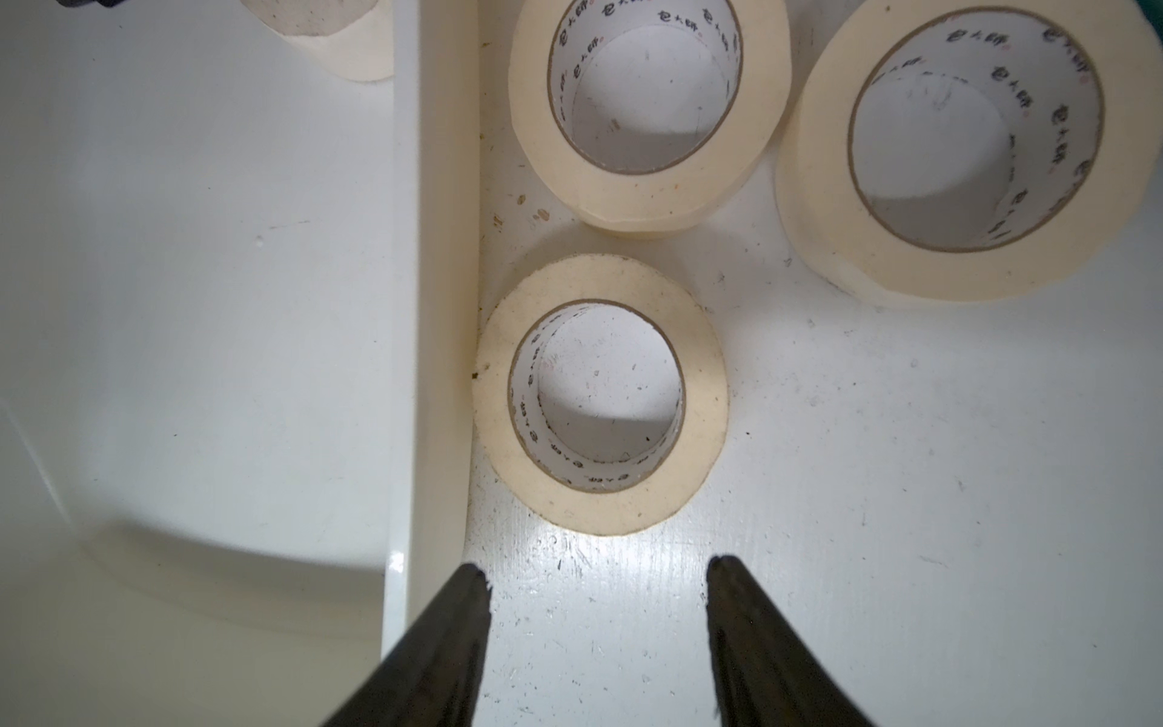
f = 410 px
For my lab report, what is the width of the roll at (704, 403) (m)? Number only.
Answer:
0.114
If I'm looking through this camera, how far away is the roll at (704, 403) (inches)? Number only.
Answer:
6.8
